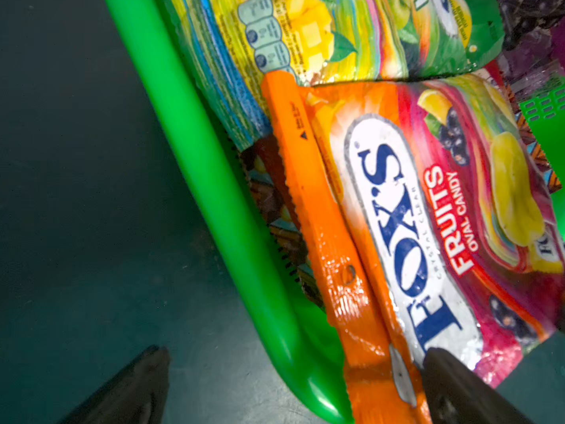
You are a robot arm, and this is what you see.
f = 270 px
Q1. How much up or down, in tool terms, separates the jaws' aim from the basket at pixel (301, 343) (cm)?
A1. 0.1 up

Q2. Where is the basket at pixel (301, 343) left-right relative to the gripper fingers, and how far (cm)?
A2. 0.2 to the right

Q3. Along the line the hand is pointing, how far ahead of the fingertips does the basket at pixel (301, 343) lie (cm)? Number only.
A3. 0.7

